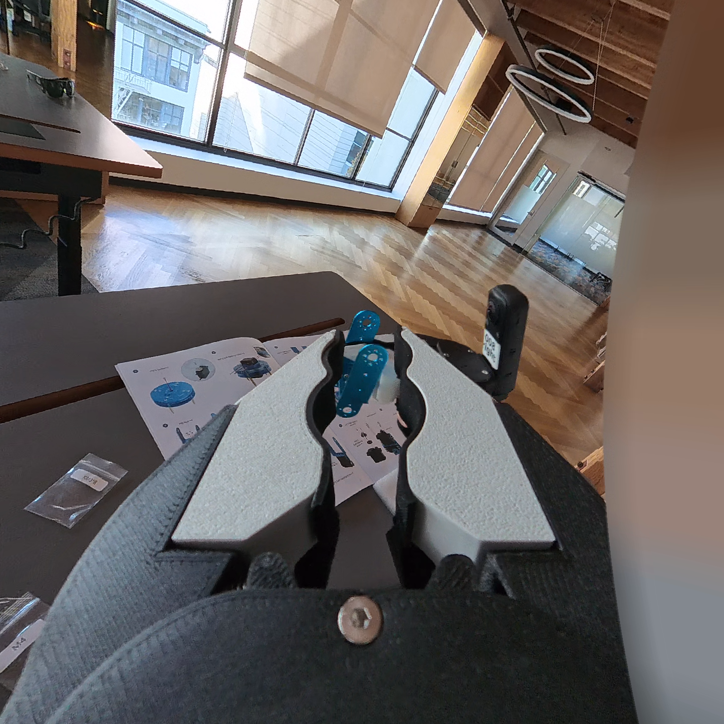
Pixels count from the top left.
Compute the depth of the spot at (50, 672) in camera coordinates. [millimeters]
50 millimeters

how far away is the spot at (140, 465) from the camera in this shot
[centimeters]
37.0 centimeters

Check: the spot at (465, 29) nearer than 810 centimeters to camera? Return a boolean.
True

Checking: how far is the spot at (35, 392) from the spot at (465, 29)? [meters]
6.561 meters

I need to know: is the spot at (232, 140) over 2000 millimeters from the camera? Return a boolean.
True

